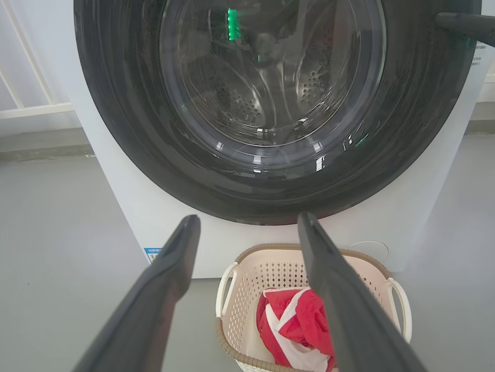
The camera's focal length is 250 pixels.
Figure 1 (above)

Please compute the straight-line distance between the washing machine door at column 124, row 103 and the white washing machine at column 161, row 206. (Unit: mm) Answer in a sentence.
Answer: The straight-line distance between the washing machine door at column 124, row 103 and the white washing machine at column 161, row 206 is 204 mm.
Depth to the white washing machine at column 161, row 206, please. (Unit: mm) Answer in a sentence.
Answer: The distance between the lens and the white washing machine at column 161, row 206 is 474 mm.
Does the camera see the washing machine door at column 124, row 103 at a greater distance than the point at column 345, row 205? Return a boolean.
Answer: False
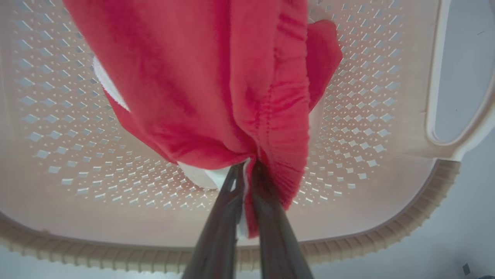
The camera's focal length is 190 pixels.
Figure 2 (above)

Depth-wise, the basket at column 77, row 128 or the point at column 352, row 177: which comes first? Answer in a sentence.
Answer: Checking the basket at column 77, row 128 against the point at column 352, row 177, the one with less depth is the point at column 352, row 177.
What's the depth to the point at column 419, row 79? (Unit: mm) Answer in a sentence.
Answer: The camera sees the point at column 419, row 79 at a depth of 109 mm.
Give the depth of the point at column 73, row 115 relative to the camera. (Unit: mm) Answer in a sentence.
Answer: Relative to the camera, the point at column 73, row 115 sits at a depth of 166 mm.
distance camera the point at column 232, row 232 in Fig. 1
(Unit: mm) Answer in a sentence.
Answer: The point at column 232, row 232 in Fig. 1 lies at roughly 506 mm from the camera.
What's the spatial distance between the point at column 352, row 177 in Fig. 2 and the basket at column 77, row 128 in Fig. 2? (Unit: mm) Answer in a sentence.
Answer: Measured in 3D, the distance from the point at column 352, row 177 in Fig. 2 to the basket at column 77, row 128 in Fig. 2 is 236 mm.
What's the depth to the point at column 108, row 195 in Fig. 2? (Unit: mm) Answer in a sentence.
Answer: The scene depth at the point at column 108, row 195 in Fig. 2 is 148 mm.
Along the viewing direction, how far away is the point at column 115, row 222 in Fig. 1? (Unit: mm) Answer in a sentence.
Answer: From the lens, the point at column 115, row 222 in Fig. 1 is about 826 mm away.
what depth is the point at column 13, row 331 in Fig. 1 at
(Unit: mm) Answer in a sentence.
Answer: The point at column 13, row 331 in Fig. 1 is at a depth of 546 mm.
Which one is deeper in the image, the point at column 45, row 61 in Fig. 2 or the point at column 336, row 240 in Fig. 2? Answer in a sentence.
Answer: Of the point at column 336, row 240 in Fig. 2 and the point at column 45, row 61 in Fig. 2, the more remote from the camera is the point at column 45, row 61 in Fig. 2.
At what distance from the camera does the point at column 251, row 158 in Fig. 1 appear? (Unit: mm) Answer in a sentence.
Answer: In camera coordinates, the point at column 251, row 158 in Fig. 1 has a depth of 434 mm.
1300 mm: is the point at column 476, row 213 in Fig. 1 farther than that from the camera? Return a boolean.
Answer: False
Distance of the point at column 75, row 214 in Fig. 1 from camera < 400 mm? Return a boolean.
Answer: False
